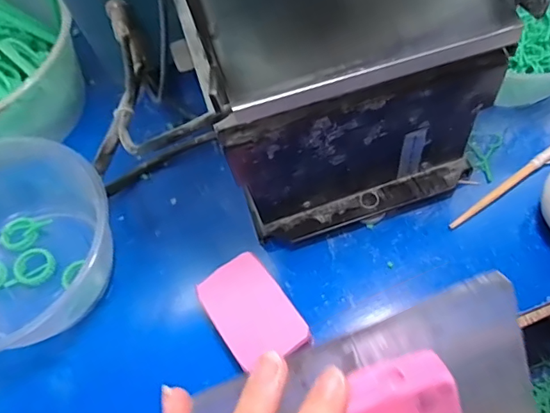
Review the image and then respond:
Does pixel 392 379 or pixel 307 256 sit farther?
pixel 307 256

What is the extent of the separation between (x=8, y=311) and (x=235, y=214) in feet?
0.519

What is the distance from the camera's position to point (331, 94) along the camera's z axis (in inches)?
8.27

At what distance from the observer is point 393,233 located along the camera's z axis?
32.5 centimetres

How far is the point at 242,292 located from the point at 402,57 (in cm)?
17.2

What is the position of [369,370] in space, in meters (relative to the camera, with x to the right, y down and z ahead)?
(0.037, 0.064, 0.179)

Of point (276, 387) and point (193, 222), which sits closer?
point (276, 387)

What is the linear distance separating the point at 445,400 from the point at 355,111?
0.471ft

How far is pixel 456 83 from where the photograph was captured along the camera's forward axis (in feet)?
0.813

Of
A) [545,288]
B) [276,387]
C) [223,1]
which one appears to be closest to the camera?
[276,387]

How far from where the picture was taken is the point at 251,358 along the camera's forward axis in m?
0.285

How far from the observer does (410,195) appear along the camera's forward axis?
320 millimetres

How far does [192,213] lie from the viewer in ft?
1.172

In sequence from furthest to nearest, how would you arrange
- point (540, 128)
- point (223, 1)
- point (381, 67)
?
point (540, 128), point (223, 1), point (381, 67)

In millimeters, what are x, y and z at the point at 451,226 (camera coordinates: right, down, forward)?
(123, 14, 319)

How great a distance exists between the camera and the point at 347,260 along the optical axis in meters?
0.321

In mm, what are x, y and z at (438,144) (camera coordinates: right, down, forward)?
(106, -40, 299)

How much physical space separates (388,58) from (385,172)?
0.387ft

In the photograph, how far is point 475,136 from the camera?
0.347 m

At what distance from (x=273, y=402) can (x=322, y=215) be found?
17.4 cm

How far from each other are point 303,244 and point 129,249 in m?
0.119

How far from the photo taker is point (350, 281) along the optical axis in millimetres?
314

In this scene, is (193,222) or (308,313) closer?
(308,313)
